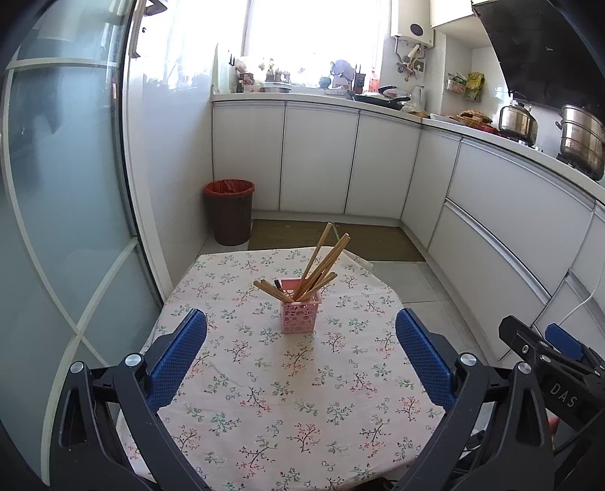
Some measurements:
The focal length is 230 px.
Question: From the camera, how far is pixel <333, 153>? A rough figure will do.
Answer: 122 cm

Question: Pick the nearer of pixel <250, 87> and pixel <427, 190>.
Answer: pixel <427, 190>

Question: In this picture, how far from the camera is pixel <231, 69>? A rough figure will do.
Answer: 118 cm

